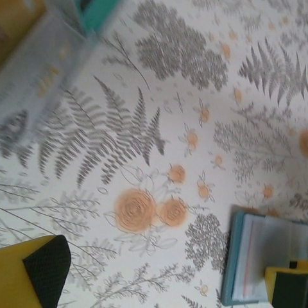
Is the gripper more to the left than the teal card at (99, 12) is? no
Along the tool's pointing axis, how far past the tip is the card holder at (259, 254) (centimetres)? 14.6 cm
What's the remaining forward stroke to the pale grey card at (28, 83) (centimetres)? 10.4 cm
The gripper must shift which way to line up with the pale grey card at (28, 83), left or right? left
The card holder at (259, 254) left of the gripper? no
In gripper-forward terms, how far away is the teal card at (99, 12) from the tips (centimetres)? 17.4 cm
